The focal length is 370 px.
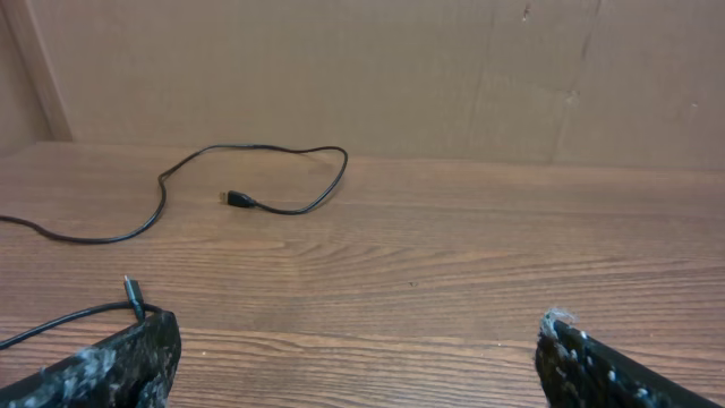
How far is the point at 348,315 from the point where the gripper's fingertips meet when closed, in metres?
0.23

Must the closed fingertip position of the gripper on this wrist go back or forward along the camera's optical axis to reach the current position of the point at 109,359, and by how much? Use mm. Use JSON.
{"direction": "back", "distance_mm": 26}

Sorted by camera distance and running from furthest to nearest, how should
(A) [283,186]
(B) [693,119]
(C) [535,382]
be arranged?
(B) [693,119] → (A) [283,186] → (C) [535,382]

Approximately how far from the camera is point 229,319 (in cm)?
30.8

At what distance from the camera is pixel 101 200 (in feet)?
1.52

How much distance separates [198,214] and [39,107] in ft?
1.34

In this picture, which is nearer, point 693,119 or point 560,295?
point 560,295

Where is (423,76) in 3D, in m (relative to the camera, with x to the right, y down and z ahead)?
(0.090, -0.196, 0.560)

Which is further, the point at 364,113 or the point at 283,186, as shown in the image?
the point at 364,113

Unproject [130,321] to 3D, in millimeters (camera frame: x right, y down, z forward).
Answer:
(-192, 96, 300)

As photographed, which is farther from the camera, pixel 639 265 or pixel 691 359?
pixel 639 265

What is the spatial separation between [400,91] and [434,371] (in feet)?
1.39

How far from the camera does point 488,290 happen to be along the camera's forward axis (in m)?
0.35

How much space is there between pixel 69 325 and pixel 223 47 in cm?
41.9

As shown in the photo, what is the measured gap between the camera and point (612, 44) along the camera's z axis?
0.53 metres

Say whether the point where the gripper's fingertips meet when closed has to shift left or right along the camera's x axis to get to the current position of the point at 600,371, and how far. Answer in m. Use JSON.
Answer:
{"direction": "right", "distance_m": 0.047}

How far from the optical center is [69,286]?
33.4cm

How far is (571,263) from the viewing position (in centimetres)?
38.9

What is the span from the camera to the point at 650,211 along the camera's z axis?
1.613 ft

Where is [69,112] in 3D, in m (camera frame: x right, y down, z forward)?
(-0.487, -0.153, 0.602)

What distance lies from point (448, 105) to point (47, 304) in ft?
1.78

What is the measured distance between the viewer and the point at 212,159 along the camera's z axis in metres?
0.58

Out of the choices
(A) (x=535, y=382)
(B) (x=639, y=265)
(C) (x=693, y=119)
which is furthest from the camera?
(C) (x=693, y=119)

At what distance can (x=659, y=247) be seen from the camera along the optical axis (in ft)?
1.38

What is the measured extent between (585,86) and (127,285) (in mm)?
649

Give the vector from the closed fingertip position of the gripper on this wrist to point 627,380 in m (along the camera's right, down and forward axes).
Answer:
(0.048, -0.002, -0.030)

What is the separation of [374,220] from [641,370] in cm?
38.3
